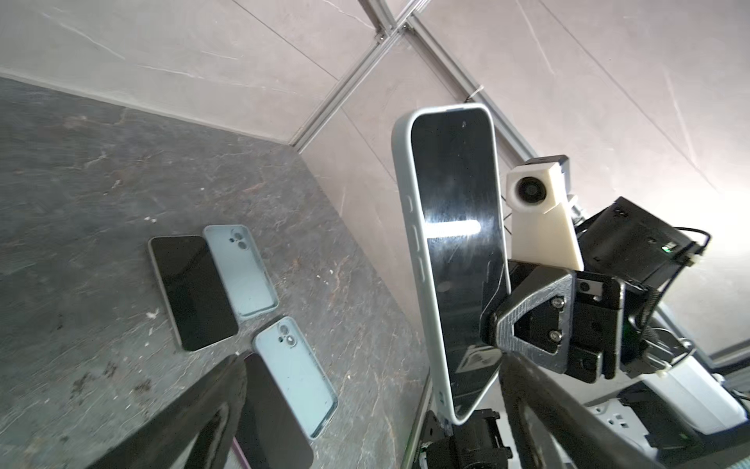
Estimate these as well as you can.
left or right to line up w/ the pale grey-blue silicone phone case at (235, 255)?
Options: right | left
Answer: left
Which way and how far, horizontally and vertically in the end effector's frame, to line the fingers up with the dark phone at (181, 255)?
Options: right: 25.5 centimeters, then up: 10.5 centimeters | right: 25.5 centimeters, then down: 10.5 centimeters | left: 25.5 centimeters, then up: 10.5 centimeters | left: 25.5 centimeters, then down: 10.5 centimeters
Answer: left: 25.5 centimeters, then down: 10.5 centimeters
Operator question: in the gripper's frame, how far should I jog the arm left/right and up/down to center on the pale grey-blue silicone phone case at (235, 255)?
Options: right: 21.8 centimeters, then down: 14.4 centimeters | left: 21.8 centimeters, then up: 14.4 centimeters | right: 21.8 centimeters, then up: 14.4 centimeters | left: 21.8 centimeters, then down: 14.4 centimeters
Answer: left: 21.8 centimeters, then down: 14.4 centimeters
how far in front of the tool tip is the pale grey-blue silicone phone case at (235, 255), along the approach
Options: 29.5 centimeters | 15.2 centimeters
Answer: 29.5 centimeters
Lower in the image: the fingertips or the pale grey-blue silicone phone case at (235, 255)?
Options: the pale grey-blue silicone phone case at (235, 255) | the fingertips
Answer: the fingertips
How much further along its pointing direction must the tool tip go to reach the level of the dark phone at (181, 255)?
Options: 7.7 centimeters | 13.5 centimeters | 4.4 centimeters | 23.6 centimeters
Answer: 23.6 centimeters
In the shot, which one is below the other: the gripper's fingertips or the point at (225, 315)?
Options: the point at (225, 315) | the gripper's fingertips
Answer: the gripper's fingertips
